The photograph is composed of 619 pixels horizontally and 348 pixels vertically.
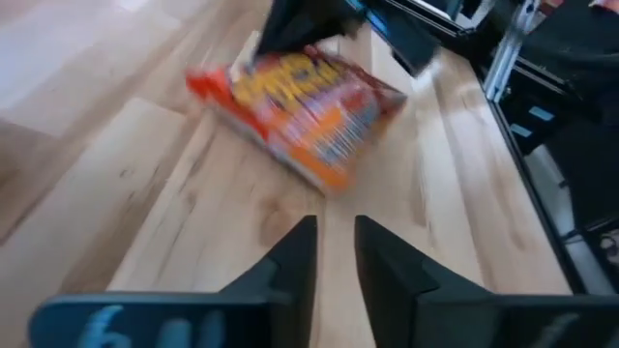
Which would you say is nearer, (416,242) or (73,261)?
(73,261)

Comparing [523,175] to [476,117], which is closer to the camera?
[523,175]

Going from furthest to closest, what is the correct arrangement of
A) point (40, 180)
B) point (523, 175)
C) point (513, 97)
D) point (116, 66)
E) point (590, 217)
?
point (590, 217)
point (513, 97)
point (523, 175)
point (116, 66)
point (40, 180)

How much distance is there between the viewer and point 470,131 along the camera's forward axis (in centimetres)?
35.5

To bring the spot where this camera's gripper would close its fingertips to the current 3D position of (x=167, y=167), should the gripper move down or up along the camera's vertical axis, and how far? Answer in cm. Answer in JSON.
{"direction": "up", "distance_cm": 2.4}

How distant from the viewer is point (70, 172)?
155 millimetres

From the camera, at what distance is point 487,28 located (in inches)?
18.48

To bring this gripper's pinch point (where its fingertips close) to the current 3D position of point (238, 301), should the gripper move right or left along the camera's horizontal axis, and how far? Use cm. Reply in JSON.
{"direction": "left", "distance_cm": 1.8}

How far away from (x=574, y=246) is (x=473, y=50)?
1.987 m

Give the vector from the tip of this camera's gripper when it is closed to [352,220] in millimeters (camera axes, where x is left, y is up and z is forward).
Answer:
(-17, -10, 99)

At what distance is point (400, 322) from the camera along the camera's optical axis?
0.066m

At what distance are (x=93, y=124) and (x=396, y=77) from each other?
0.997 ft

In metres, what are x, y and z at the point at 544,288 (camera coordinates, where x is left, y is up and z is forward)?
(-0.182, -0.088, 0.243)

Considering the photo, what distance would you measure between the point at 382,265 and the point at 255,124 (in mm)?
139

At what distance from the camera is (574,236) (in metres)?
1.912

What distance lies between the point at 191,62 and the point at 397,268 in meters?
0.232

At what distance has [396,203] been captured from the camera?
236mm

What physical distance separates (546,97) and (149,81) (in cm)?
61.0

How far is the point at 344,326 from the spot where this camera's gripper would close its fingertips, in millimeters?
80

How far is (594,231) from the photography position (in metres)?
1.835

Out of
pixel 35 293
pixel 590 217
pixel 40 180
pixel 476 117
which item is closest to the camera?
pixel 35 293

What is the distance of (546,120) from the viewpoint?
56.0 centimetres

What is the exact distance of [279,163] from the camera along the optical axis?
0.214 m

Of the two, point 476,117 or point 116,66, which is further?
point 476,117

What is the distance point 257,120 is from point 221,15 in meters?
0.167

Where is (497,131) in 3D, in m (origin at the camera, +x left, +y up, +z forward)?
(-0.230, 0.055, 0.385)

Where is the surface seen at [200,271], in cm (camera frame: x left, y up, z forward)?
(5.4, -4.6, 15.2)
